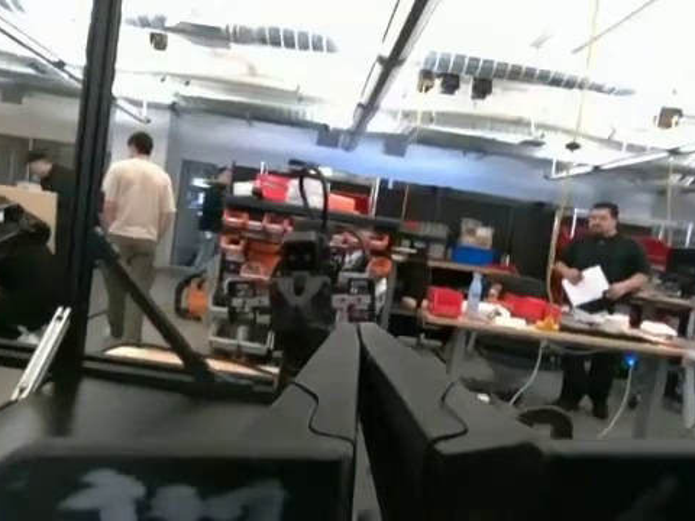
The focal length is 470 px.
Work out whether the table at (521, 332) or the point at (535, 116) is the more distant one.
point at (535, 116)
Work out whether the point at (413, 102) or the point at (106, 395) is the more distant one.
point at (413, 102)
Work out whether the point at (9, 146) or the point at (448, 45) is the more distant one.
point at (9, 146)
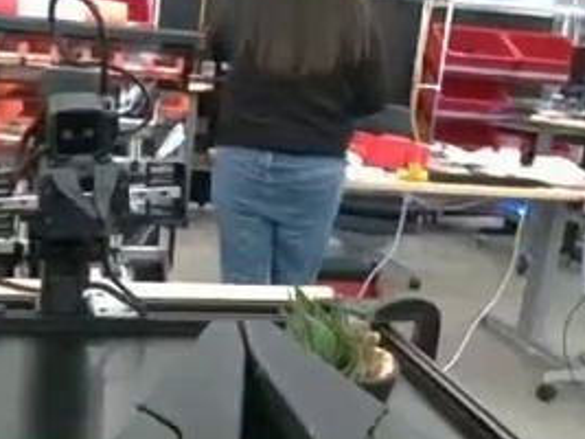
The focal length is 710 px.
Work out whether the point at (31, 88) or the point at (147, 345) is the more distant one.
point at (31, 88)
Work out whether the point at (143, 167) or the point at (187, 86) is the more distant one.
point at (187, 86)
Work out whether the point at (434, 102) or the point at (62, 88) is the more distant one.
point at (434, 102)
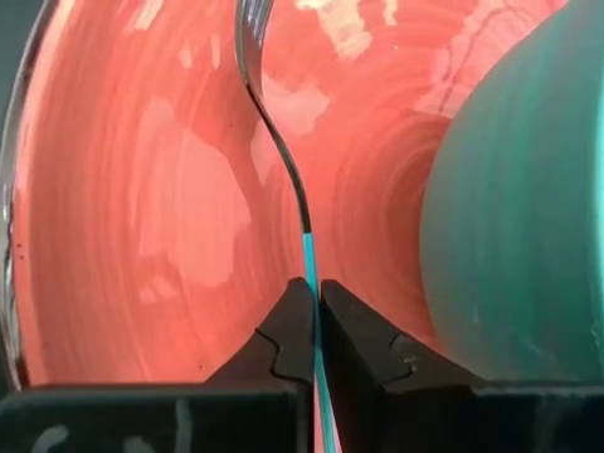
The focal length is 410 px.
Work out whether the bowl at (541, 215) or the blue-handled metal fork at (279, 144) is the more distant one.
blue-handled metal fork
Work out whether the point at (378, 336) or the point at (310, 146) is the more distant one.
point at (310, 146)
